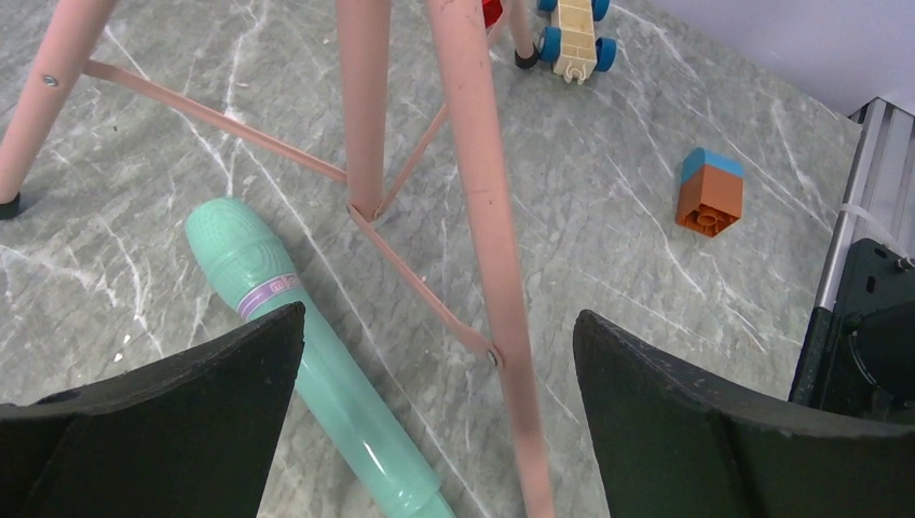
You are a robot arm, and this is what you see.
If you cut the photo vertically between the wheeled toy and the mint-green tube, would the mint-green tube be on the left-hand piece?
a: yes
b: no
a
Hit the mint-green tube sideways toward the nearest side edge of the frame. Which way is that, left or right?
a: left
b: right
a
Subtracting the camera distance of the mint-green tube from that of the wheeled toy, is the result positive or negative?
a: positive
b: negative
a
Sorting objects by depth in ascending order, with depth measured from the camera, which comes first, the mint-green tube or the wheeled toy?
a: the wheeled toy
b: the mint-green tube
b
